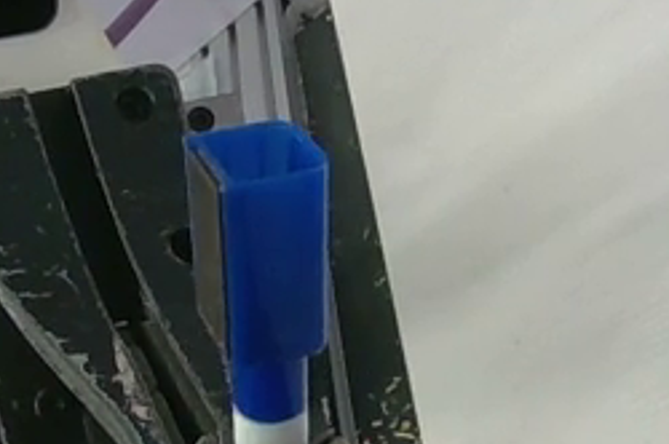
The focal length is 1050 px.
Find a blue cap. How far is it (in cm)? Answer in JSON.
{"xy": [266, 169], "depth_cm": 10.3}
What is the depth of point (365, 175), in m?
0.626
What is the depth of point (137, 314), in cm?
18.9
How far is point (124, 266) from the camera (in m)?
0.194
